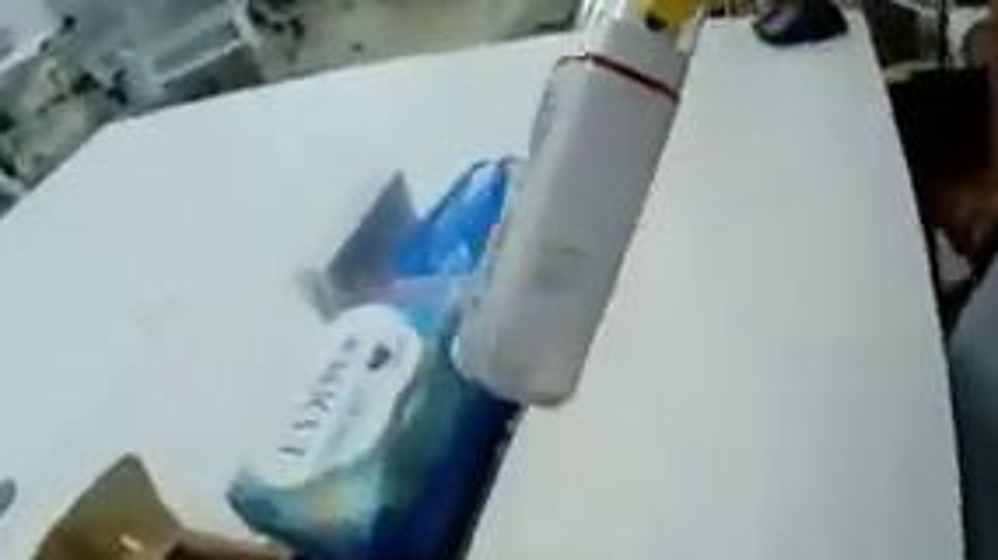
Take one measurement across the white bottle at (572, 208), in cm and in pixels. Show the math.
True size: about 9.2 cm
Opposite edges: (504, 397), (640, 21)
Size in pixels = sqrt((640 - 504)^2 + (397 - 21)^2) = 400 px
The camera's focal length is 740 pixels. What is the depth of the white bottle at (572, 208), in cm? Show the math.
Depth = focal length * true size / size in pixels = 740 * 9.2 / 400 = 17.0 cm
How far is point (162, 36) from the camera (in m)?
2.670
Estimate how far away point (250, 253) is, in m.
0.610
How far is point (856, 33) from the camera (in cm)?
64.6
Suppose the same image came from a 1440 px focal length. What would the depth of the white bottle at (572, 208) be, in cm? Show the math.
Depth = focal length * true size / size in pixels = 1440 * 9.2 / 400 = 33.1 cm
